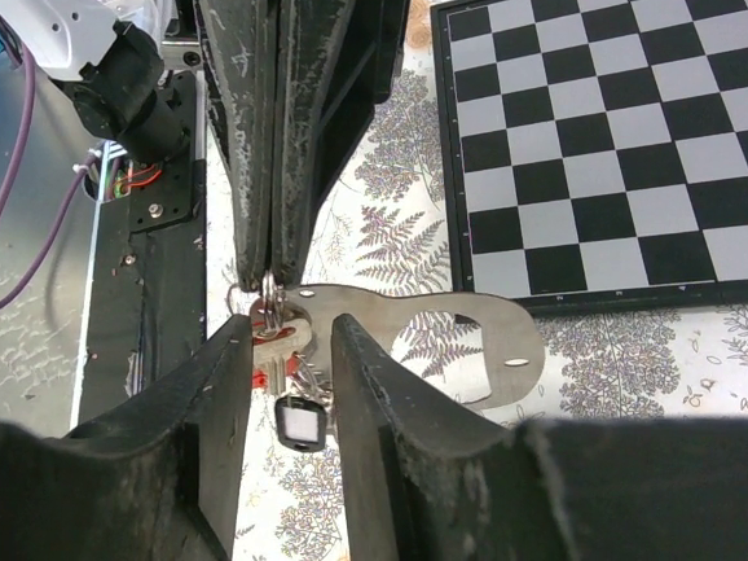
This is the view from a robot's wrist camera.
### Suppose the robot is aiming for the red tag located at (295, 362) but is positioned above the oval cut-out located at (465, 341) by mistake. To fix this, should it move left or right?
left

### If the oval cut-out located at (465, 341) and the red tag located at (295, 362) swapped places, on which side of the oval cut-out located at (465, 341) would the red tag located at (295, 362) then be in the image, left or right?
right

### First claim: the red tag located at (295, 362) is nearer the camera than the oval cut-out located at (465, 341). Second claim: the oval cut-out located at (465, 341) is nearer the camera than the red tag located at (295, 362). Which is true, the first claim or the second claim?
the first claim

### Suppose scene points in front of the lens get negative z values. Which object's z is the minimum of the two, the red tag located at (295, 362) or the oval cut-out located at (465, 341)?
the oval cut-out

